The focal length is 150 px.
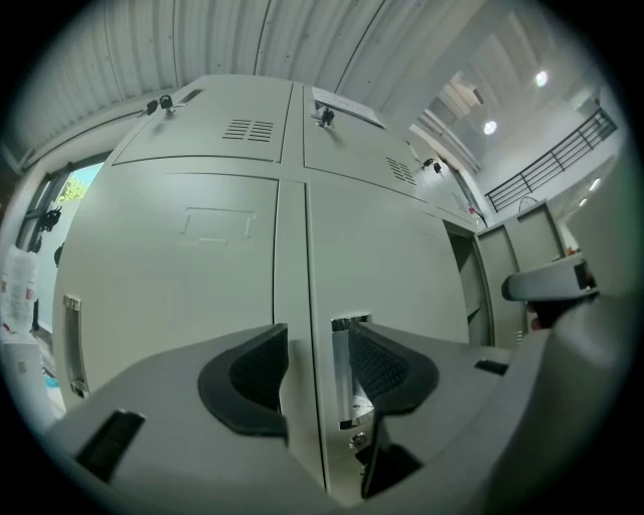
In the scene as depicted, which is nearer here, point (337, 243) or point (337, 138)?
point (337, 243)

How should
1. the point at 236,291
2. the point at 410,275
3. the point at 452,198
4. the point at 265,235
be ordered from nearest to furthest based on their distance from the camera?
1. the point at 236,291
2. the point at 265,235
3. the point at 410,275
4. the point at 452,198

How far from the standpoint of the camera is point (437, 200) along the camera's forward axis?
0.963 ft

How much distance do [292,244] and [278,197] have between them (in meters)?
0.06

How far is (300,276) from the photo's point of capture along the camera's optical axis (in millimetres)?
132

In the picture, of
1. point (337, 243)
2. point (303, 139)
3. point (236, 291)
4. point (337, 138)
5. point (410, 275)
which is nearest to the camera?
point (236, 291)

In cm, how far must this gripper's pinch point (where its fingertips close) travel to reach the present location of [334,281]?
4.2

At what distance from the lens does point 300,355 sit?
109 mm

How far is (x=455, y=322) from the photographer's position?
0.19 meters

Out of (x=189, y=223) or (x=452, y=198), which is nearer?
(x=189, y=223)

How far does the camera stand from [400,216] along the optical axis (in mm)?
213

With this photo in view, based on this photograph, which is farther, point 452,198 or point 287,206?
point 452,198

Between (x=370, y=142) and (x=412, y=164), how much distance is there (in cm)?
12.6

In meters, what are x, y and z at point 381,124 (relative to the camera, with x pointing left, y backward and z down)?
(-0.175, -0.343, -0.378)

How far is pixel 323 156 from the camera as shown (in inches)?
7.90

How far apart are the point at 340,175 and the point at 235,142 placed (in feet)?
0.49

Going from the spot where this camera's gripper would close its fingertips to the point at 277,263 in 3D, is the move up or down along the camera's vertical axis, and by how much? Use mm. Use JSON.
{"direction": "up", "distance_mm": 46}

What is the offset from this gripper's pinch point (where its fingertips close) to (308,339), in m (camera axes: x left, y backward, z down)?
(0.019, -0.005, 0.017)

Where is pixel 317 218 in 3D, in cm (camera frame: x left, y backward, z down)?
(0.4, -15.9, -3.8)

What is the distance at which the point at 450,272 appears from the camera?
21.9 centimetres

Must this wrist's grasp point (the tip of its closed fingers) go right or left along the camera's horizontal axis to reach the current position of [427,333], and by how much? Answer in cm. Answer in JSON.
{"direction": "right", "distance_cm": 12.7}

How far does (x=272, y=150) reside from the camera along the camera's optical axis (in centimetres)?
17.3

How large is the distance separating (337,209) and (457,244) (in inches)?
21.00

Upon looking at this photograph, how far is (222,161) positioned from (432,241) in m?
0.33

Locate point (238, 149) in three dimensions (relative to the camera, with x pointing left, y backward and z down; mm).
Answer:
(104, -157, -134)

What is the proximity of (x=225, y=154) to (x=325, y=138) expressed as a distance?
16.2cm

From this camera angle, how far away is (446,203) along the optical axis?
314 mm
